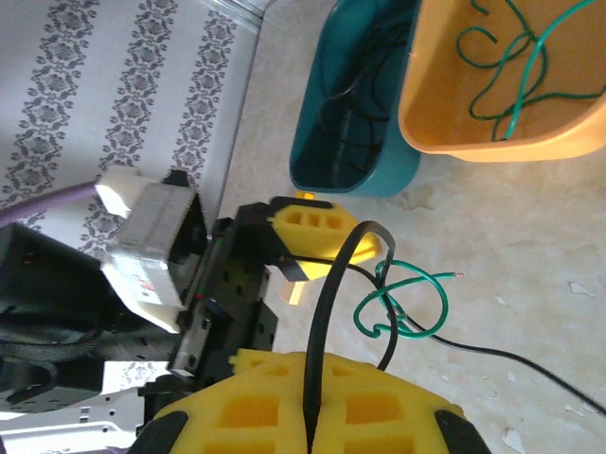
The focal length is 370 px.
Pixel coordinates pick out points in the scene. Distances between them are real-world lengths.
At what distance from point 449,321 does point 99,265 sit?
0.883 feet

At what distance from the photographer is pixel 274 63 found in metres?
0.719

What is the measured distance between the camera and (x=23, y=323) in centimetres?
18.1

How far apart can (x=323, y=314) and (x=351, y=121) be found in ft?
1.418

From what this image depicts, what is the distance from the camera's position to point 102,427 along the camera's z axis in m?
0.429

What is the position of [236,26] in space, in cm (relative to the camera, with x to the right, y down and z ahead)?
(-15.5, -47.4, 85.7)

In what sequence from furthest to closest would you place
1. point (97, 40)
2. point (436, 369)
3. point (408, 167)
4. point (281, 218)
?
1. point (97, 40)
2. point (408, 167)
3. point (436, 369)
4. point (281, 218)

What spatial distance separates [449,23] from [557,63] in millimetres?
103

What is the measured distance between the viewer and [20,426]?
15.40 inches

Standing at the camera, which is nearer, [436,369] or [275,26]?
[436,369]

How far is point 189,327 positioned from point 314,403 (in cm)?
13.5

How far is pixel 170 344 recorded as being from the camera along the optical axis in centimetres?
21.2

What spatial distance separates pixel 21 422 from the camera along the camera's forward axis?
0.393m

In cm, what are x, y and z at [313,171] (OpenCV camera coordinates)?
(1.3, -7.4, 46.7)

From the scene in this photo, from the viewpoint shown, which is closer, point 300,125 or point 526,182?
point 526,182

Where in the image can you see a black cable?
(327, 303)

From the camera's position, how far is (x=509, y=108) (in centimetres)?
29.8

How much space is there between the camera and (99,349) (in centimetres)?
22.8
